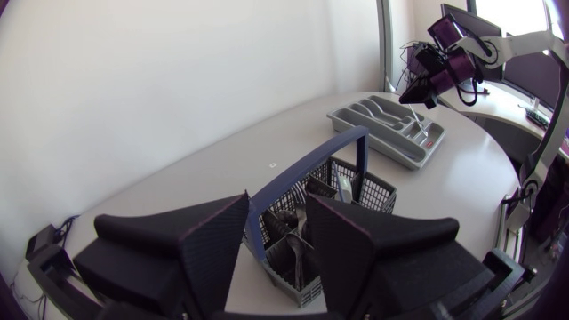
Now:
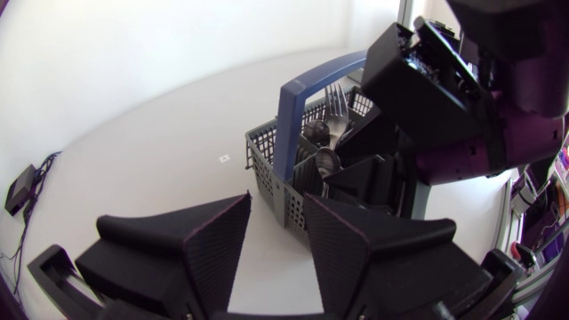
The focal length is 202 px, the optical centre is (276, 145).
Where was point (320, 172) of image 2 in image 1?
[293, 249]
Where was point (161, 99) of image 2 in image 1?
[167, 170]
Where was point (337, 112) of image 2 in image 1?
[302, 200]
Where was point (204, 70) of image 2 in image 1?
[204, 140]
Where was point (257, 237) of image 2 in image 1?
[255, 294]
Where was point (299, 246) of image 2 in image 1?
[291, 302]
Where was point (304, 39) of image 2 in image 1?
[293, 95]
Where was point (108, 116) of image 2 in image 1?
[121, 186]
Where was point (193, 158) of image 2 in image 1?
hidden
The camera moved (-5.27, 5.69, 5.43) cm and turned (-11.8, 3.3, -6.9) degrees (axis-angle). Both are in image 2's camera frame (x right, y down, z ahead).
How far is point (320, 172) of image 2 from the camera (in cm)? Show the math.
Same point in image 1: (293, 249)
Lens distortion: too large to triangulate
Depth by eye ≈ 21.1 cm
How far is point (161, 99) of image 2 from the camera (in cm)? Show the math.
Same point in image 1: (167, 170)
Lens distortion: too large to triangulate
Depth by eye ≈ 54.4 cm
